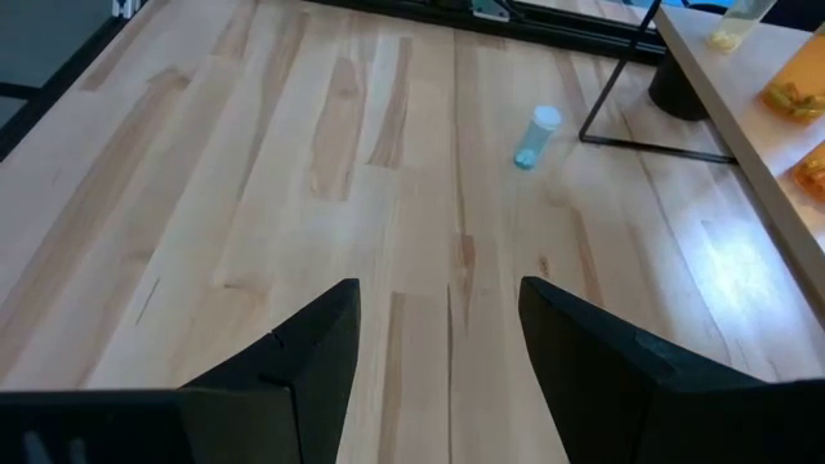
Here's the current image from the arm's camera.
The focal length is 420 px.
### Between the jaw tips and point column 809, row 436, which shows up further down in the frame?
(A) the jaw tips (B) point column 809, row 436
B

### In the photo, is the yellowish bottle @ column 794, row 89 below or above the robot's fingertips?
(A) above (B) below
A

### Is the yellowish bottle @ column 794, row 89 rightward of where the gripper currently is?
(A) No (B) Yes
B

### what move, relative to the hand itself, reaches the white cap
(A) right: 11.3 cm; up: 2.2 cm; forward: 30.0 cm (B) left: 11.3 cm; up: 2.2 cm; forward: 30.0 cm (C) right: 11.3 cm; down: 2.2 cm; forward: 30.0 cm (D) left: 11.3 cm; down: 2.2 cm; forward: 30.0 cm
A

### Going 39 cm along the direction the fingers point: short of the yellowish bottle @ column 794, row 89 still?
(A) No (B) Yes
A

